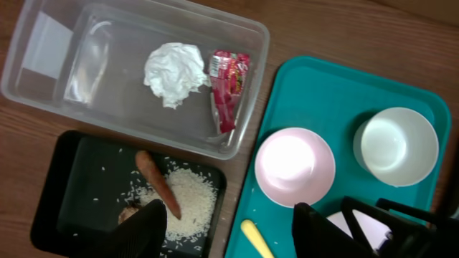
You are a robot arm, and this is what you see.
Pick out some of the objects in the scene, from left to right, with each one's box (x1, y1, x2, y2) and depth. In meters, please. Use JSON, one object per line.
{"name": "clear plastic container", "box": [1, 0, 269, 159], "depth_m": 0.393}
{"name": "black tray", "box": [31, 130, 226, 258], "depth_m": 0.388}
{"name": "white rice pile", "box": [136, 168, 217, 242], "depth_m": 0.386}
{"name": "orange carrot", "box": [136, 150, 181, 219], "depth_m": 0.366}
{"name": "crumpled white tissue", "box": [143, 43, 208, 109], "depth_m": 0.341}
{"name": "red snack wrapper", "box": [209, 50, 250, 133], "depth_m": 0.379}
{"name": "teal tray", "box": [225, 57, 451, 258], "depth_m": 0.405}
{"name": "yellow utensil handle", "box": [241, 219, 274, 258], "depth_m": 0.381}
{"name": "pink bowl", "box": [255, 128, 336, 208], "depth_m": 0.387}
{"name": "white cup", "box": [354, 108, 439, 186], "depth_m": 0.392}

